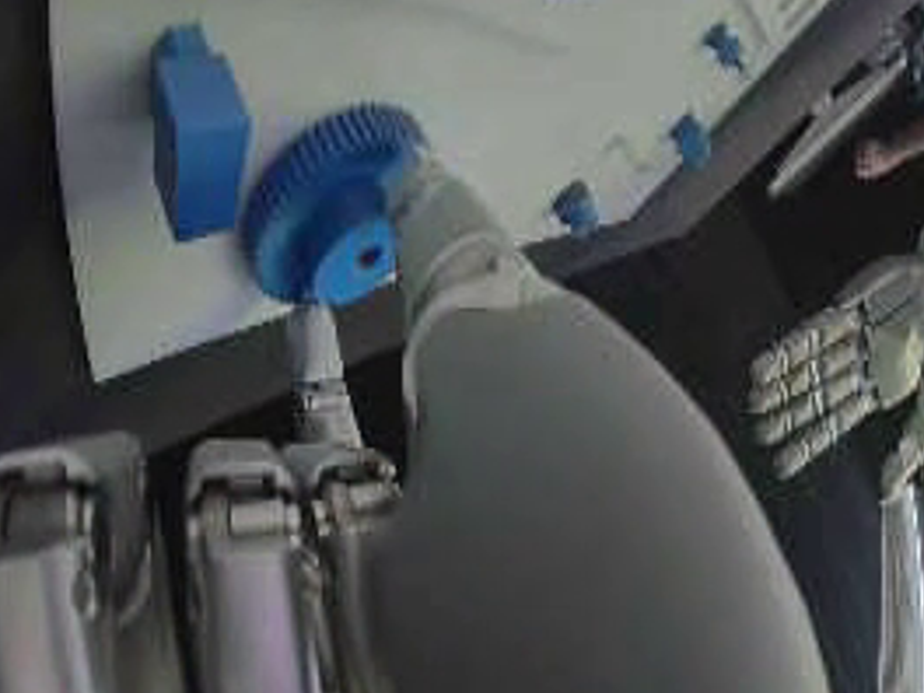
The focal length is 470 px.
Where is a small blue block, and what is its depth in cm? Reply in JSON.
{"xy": [197, 127], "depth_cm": 6.0}
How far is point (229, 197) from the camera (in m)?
0.074
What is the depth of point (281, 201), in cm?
10.7
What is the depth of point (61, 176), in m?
0.075
